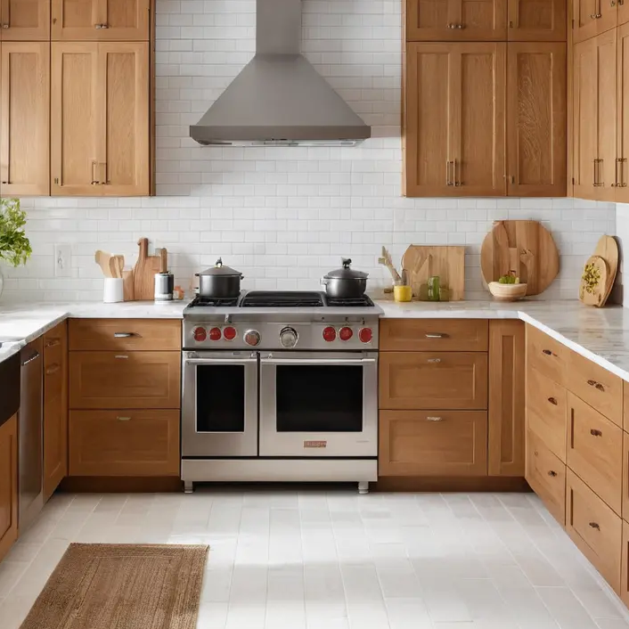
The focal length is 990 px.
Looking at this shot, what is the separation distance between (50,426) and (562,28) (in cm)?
337

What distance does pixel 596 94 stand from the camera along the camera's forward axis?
4.91 m

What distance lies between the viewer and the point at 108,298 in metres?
5.41

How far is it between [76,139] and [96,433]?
1580 millimetres

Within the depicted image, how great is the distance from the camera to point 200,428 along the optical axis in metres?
5.13

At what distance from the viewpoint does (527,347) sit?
5.07 meters

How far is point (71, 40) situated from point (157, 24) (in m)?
0.51

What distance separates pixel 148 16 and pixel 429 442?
2694mm

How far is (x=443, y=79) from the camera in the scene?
211 inches

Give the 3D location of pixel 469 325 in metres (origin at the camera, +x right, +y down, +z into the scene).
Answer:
(0.79, 0.06, 5.11)

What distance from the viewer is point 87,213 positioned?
562 cm

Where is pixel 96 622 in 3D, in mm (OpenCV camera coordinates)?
(-776, 1097, 3510)

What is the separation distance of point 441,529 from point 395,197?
1974 millimetres

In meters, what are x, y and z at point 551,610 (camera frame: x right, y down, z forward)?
(0.87, 1.09, 3.67)

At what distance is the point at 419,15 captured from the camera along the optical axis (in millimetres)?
5308

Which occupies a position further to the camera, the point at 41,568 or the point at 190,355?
the point at 190,355

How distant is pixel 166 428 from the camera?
5116 mm

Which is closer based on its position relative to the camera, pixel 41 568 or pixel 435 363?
pixel 41 568

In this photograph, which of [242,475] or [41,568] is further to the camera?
[242,475]

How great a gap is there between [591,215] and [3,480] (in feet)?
11.7

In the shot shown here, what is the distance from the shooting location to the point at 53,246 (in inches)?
221
